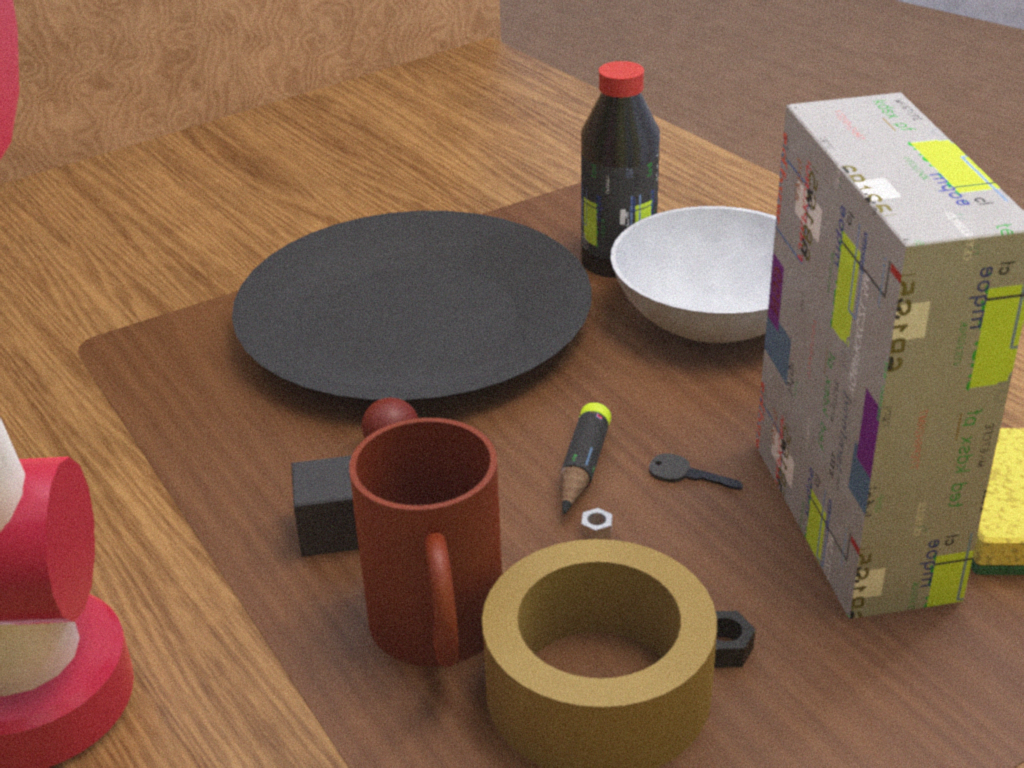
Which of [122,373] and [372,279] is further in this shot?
[372,279]

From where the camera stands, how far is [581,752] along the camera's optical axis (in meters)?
0.618

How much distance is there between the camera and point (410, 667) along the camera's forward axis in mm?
687

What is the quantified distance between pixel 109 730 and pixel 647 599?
0.871 ft

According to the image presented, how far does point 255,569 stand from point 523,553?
0.145 meters

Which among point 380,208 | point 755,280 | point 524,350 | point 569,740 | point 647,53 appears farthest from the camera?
point 647,53

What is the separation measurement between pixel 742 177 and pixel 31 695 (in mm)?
698

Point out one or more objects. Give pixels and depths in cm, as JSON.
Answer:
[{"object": "mug", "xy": [427, 537], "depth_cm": 63.5}, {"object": "marker", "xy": [583, 452], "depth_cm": 79.4}]

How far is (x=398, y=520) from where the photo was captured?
2.079 ft

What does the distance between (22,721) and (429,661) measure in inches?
7.49

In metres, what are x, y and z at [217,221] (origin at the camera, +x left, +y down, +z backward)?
(0.229, -0.126, -1.077)

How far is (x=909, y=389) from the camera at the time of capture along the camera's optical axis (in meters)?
0.624

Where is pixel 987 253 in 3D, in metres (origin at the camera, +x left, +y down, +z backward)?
(-0.202, -0.055, -0.589)

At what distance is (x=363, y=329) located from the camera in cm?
93.4

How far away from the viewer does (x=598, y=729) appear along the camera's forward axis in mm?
608

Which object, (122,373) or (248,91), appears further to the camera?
(248,91)

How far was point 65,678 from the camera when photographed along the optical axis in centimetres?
64.2

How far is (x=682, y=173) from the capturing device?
112.0 cm
